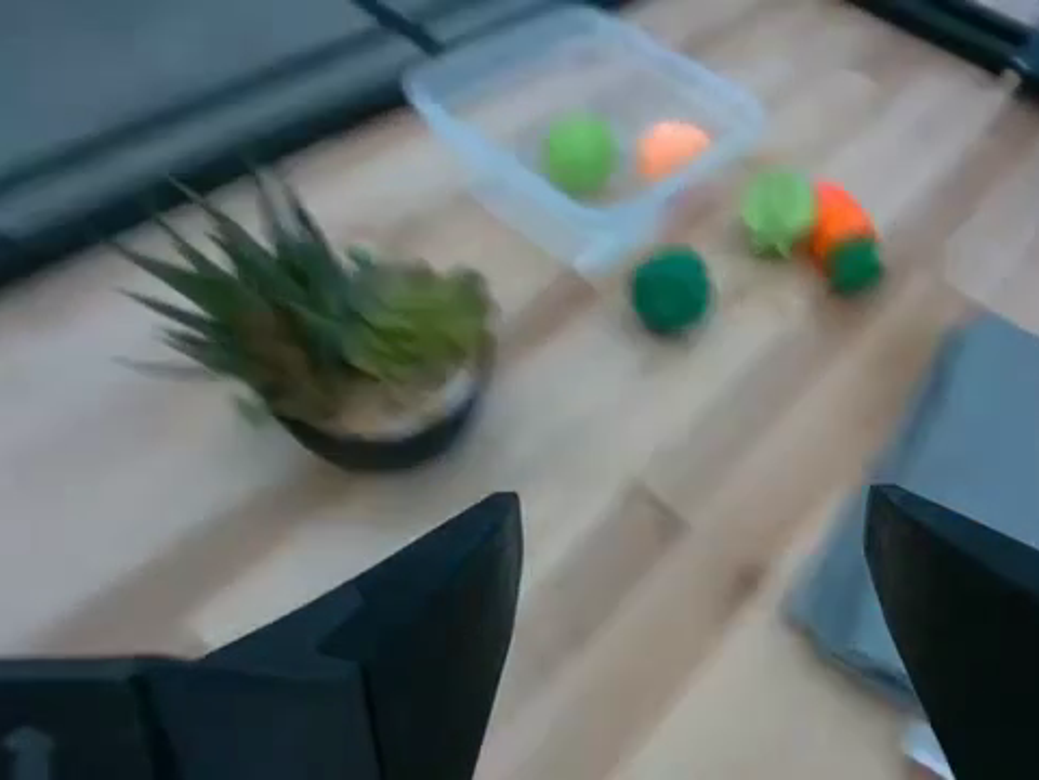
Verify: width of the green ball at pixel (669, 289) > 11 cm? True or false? false
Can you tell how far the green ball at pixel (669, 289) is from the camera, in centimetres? Relative to the camera, the green ball at pixel (669, 289) sits at a depth of 38.5 cm.
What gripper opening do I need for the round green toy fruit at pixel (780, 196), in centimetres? For the round green toy fruit at pixel (780, 196), the width is 4.6 cm.
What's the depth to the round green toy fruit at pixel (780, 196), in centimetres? The estimated depth of the round green toy fruit at pixel (780, 196) from the camera is 44.4 cm.
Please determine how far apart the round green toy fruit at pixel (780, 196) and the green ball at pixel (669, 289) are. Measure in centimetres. The direct distance between the round green toy fruit at pixel (780, 196) and the green ball at pixel (669, 289) works out to 11.6 cm.
